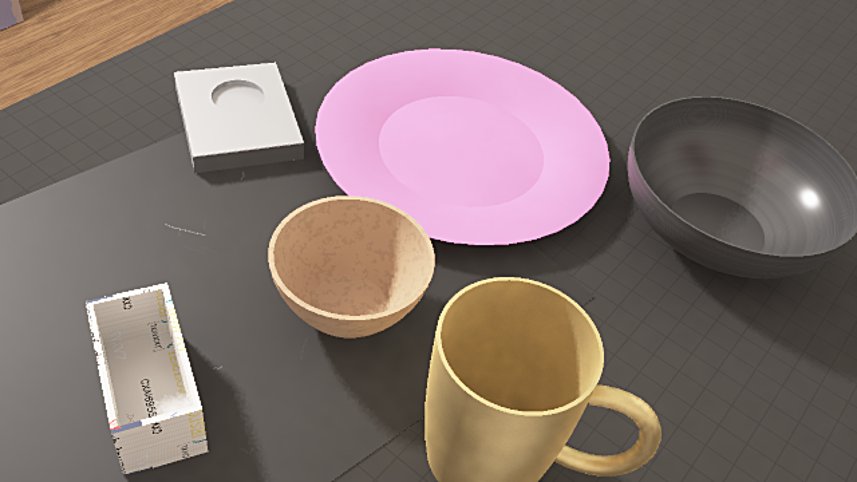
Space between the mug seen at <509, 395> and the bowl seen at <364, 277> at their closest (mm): 37
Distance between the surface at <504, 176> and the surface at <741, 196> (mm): 175
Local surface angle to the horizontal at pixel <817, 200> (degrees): 53
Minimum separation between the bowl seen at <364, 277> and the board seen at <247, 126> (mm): 93
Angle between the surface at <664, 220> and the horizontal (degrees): 82
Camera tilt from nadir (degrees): 43
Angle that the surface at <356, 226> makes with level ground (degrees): 66
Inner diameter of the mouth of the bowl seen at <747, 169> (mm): 151
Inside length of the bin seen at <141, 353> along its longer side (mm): 76
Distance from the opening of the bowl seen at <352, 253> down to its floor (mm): 45
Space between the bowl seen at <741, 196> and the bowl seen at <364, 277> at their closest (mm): 147
